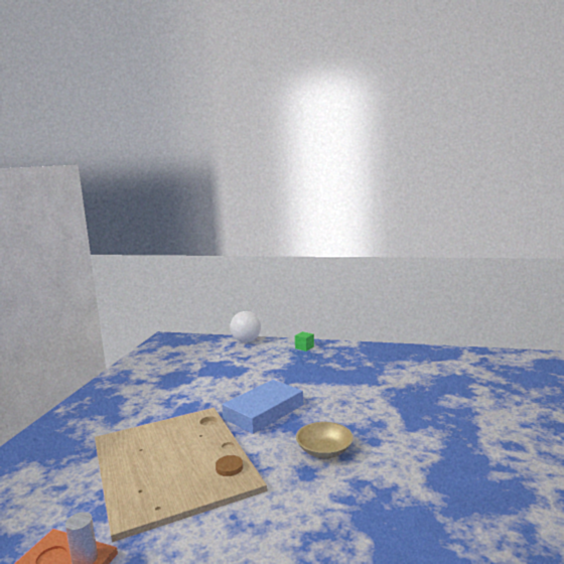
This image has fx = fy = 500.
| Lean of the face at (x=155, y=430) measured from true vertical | 90° |
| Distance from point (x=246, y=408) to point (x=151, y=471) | 16.7 centimetres |
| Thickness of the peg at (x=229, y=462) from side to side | 3.5 centimetres |
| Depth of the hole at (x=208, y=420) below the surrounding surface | 0.8 centimetres |
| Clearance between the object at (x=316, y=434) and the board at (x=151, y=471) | 6.5 centimetres |
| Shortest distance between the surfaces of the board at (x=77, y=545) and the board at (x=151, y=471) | 1.1 centimetres |
